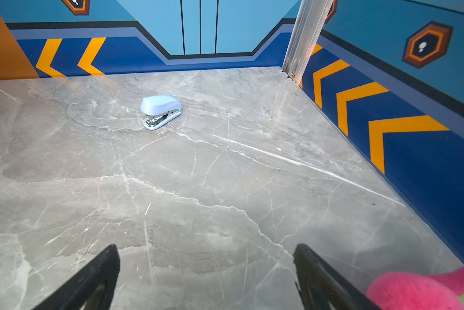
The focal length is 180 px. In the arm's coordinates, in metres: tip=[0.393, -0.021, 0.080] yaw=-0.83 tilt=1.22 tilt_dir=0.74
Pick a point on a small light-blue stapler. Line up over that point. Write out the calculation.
Small light-blue stapler: pixel (161, 107)
Going straight down, the gripper lands at: (206, 281)
Error right in the picture ~ -0.066 m
Error up in the picture ~ 0.184 m
Picture right, in the arm's axes = (cos(yaw), sin(yaw)) = (cos(-0.83), sin(-0.83)) = (0.675, -0.738)
Picture up, in the arm's axes = (-sin(yaw), cos(yaw)) = (0.738, 0.675)
Move = error right * picture right + error up * picture up = -0.066 * (0.675, -0.738) + 0.184 * (0.738, 0.675) = (0.091, 0.173) m
Target = tip + move = (0.393, -0.021) + (0.091, 0.173) = (0.484, 0.152) m
Distance to move = sqrt(0.091**2 + 0.173**2) = 0.195 m
Already lined up (within 0.02 m)? 0.195 >= 0.02, so no
